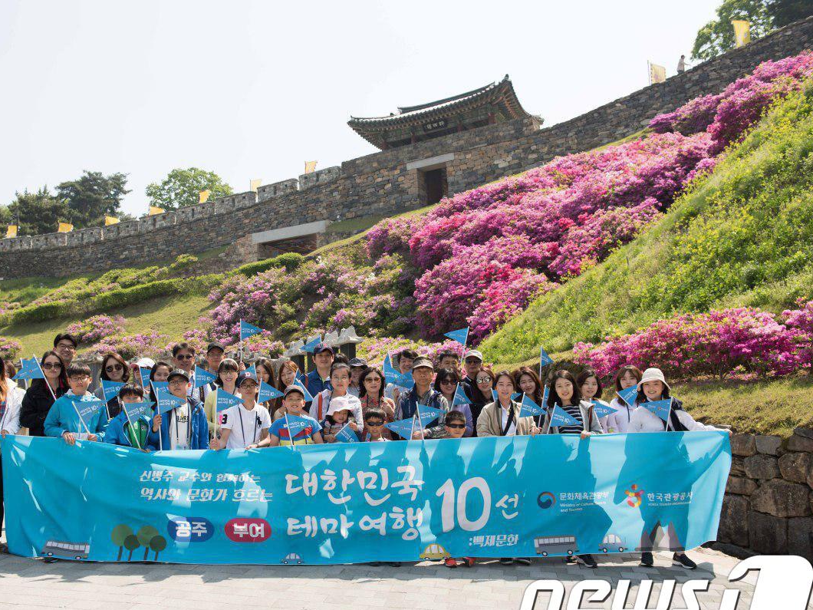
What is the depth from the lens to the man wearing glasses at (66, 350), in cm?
703.5
